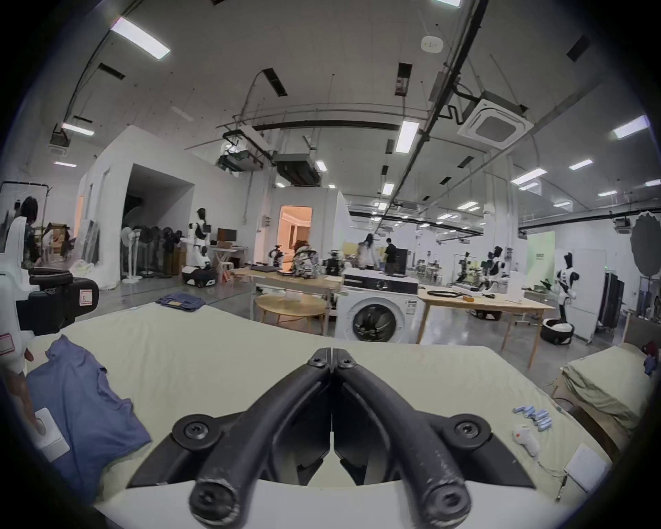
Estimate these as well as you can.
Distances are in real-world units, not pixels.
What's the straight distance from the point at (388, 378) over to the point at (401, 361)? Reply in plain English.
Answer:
The distance separating the point at (388, 378) and the point at (401, 361) is roughly 0.16 meters.
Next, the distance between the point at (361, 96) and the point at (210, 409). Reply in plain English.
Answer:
Taking depth into account, the point at (361, 96) and the point at (210, 409) are 5.90 meters apart.
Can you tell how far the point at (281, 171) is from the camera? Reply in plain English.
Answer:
The range from the camera to the point at (281, 171) is 5.27 meters.
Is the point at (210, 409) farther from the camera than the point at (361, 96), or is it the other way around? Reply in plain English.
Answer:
In this photo, of the point at (210, 409) and the point at (361, 96), the more distant one is the point at (361, 96).
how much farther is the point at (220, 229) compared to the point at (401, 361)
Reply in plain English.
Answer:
With the point at (401, 361) set to zero depth, the point at (220, 229) sits at 4.03 meters.
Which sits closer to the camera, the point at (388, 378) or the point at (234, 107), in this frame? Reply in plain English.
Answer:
The point at (388, 378) and the point at (234, 107) differ in depth, and the closer of them is the point at (388, 378).
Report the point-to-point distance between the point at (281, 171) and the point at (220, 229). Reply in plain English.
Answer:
The 3D distance between the point at (281, 171) and the point at (220, 229) comes to 2.43 meters.
